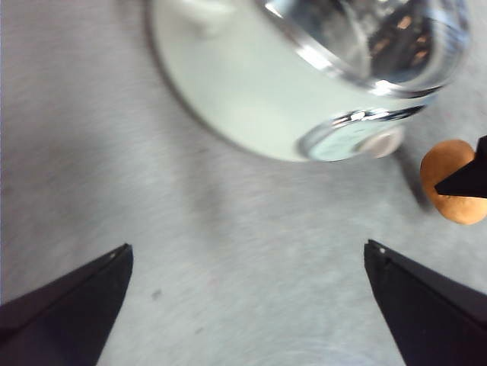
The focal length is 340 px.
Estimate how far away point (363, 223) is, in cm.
35.9
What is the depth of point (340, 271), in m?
0.328
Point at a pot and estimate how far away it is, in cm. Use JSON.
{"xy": [251, 92], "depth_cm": 23.5}
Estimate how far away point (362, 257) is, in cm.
34.5
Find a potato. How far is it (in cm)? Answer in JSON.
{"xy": [441, 162], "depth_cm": 35.5}
